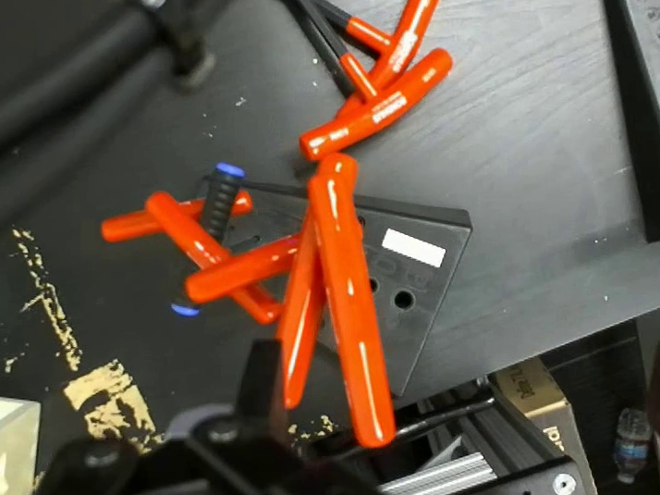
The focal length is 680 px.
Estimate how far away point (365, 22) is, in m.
0.490
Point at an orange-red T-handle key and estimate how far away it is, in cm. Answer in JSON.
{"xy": [329, 191], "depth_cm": 25.5}
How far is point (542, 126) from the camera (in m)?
0.518
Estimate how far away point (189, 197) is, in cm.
50.9
